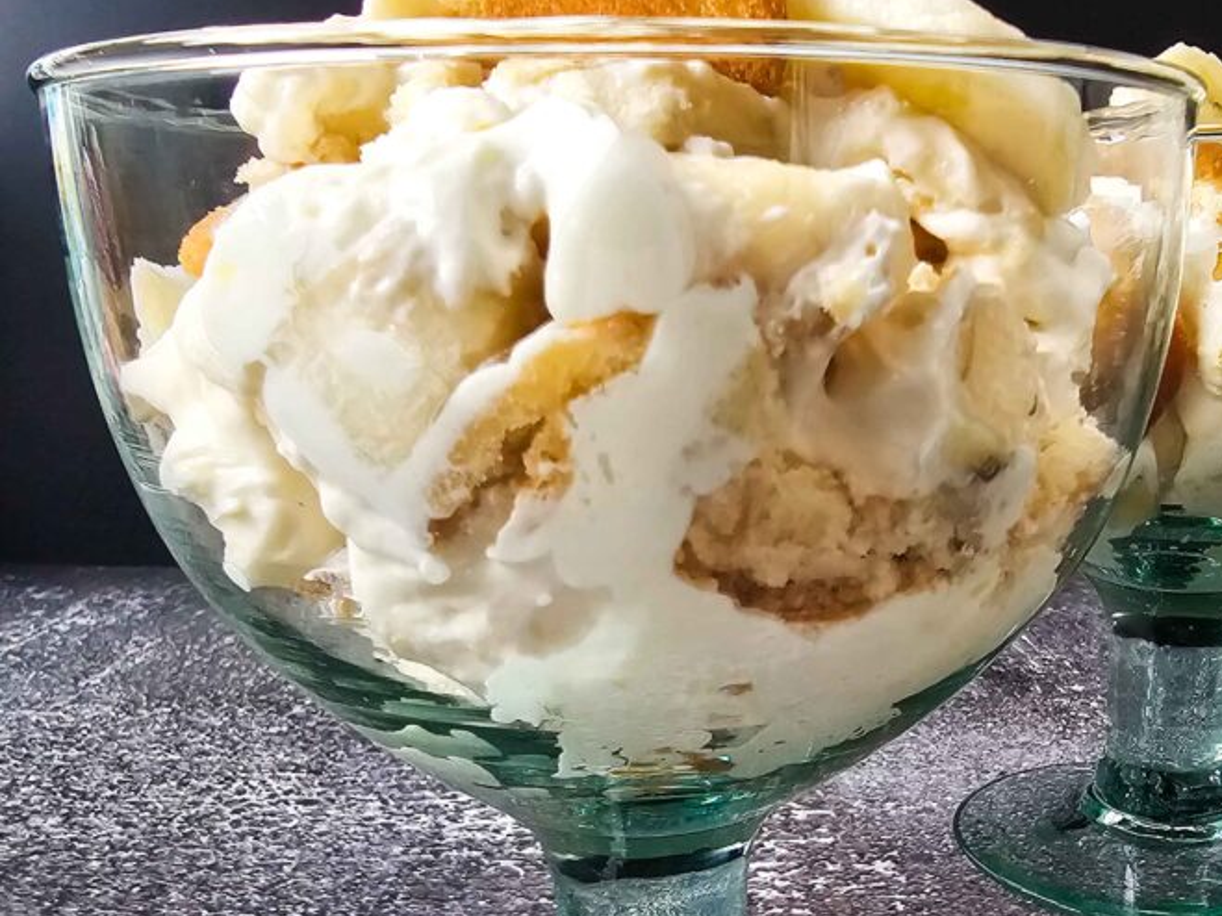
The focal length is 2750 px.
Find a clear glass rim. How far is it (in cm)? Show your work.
Location: (577, 43)
Opposite edges: (36, 62), (1195, 80)
Size in pixels = sqrt((1195 - 36)**2 + (80 - 62)**2) = 1159 px
Actual size ~ 10.6 cm
Distance = focal length * actual size / size in pixels = 2750 * 10.6 / 1159 = 25.2 cm
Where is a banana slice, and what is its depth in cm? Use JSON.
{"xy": [952, 93], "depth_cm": 26.3}
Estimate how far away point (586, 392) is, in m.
0.247
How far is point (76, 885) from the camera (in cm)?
40.7
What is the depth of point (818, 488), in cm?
25.6
